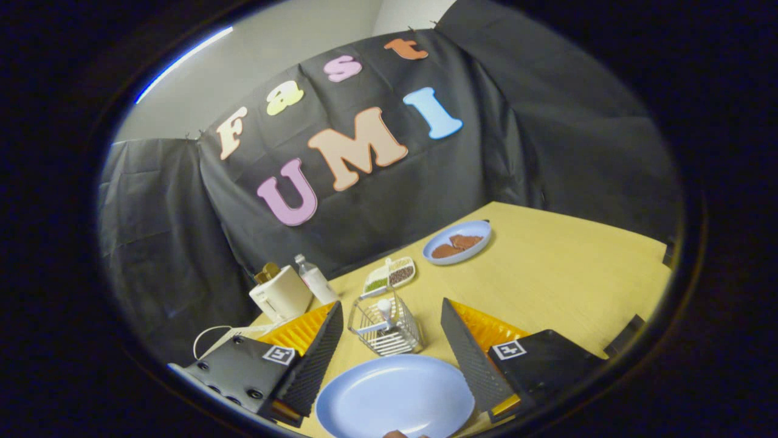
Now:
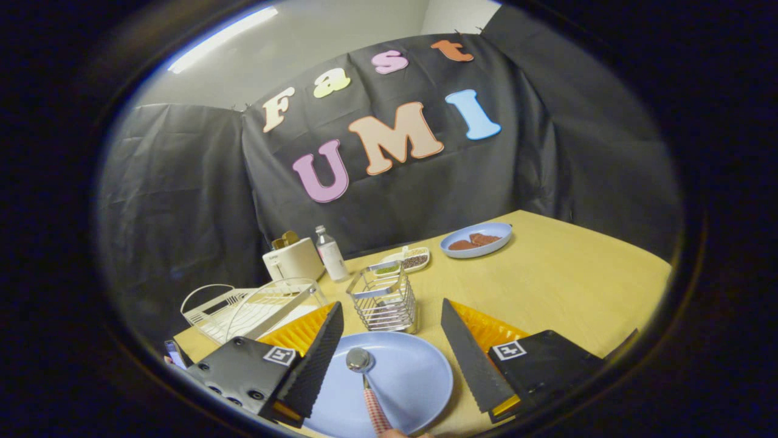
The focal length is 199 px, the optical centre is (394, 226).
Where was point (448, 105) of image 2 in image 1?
[406, 106]
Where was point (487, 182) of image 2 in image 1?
[455, 181]
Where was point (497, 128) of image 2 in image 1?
[459, 123]
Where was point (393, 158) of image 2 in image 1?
[358, 170]
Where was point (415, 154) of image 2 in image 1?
[380, 163]
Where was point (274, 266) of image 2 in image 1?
[263, 302]
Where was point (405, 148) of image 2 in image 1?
[369, 158]
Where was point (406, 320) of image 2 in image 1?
[409, 340]
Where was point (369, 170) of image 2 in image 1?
[336, 186]
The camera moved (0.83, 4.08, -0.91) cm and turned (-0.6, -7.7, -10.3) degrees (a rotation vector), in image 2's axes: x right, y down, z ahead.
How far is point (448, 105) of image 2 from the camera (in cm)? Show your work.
Match in image 1: (406, 106)
Lens distortion: too large to triangulate
Depth ≈ 70.4 cm
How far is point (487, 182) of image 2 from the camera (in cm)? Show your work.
Match in image 1: (455, 181)
Lens distortion: too large to triangulate
Depth ≈ 73.1 cm
